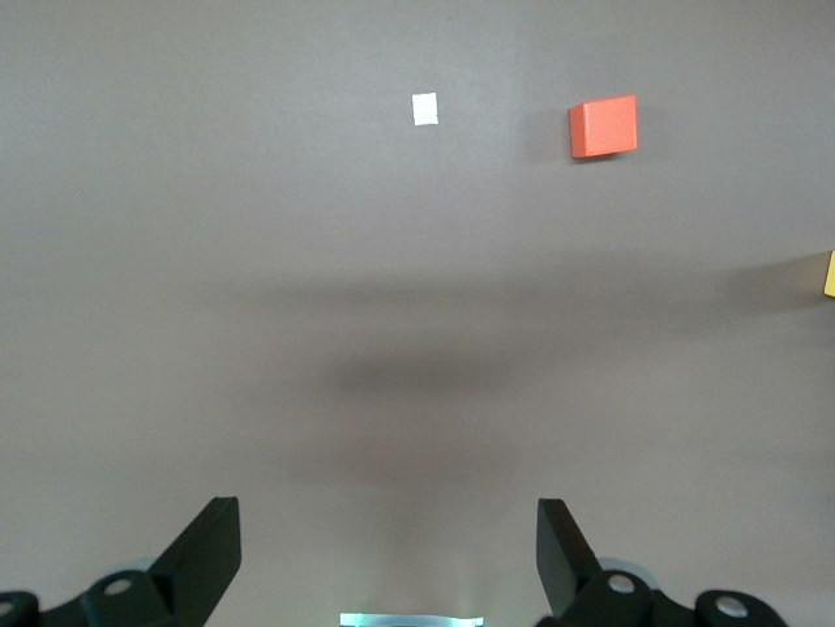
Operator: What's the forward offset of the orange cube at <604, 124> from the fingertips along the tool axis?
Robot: 33.1 centimeters in the pointing direction.
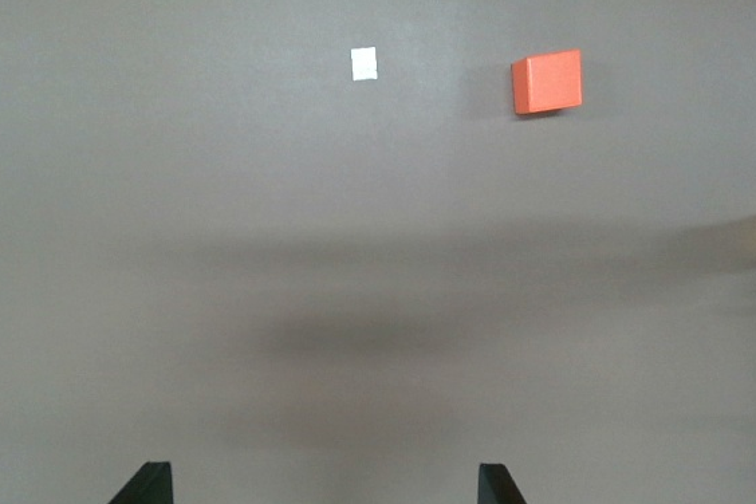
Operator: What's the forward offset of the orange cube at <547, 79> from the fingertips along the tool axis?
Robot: 33.1 centimeters in the pointing direction.
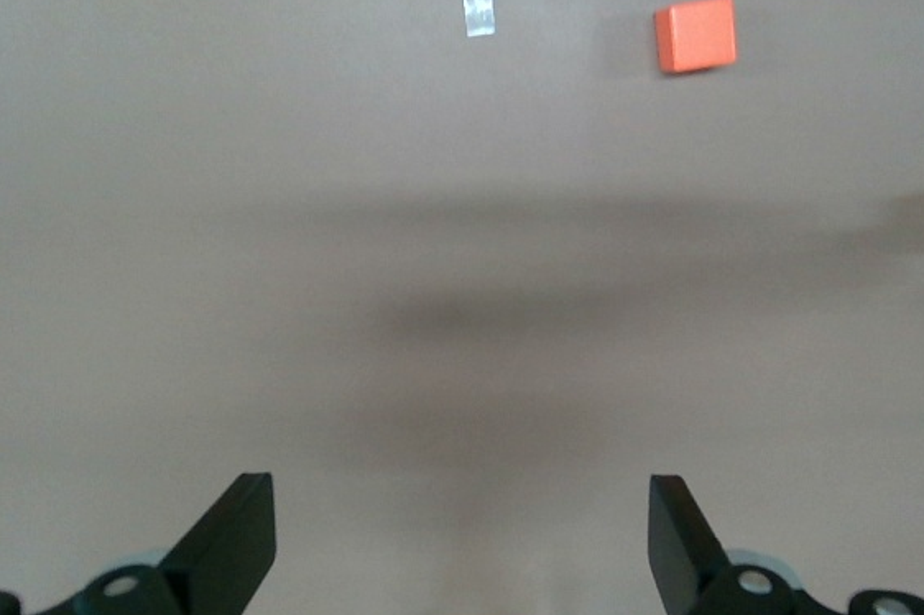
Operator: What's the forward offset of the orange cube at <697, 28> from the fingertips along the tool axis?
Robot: 34.8 centimeters in the pointing direction.
